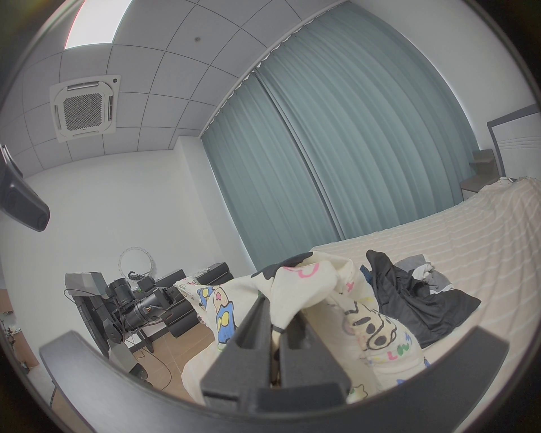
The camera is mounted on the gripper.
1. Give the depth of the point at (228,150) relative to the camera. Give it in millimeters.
2157 millimeters
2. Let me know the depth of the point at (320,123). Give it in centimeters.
130.9 centimeters
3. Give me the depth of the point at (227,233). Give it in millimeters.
2362 millimeters
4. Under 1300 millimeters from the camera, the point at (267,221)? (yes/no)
no
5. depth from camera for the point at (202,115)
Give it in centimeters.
202.8 centimeters
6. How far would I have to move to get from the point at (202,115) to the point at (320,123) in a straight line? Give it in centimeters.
196.9 centimeters
